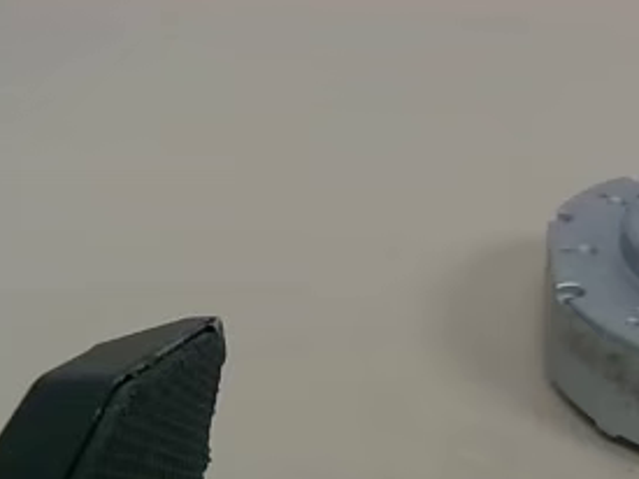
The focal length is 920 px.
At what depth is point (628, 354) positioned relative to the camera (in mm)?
169

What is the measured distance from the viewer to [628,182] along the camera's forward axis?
217mm

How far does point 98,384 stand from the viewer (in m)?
0.08

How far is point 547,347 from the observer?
0.645ft

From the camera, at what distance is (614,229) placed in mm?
199

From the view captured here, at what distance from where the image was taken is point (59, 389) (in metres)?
0.08

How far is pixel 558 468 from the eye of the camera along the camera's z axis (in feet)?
0.60

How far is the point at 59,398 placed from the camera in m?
0.08
